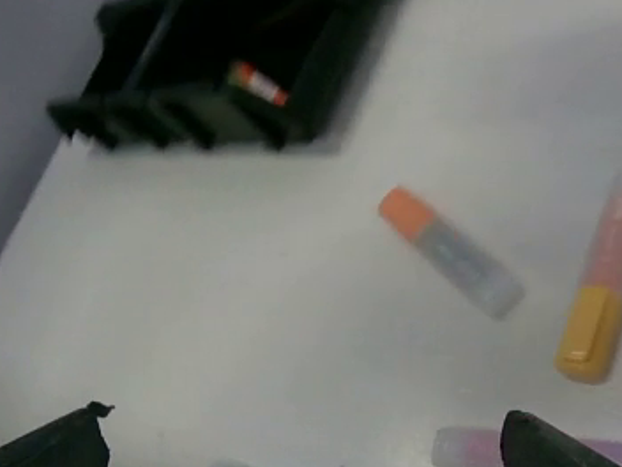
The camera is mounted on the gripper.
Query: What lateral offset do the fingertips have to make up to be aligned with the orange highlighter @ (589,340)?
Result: Something like 13.2 centimeters to the right.
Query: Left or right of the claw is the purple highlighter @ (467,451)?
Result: Right, that's it.
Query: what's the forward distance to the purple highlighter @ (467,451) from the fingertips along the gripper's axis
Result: About 10.4 centimeters, forward only.
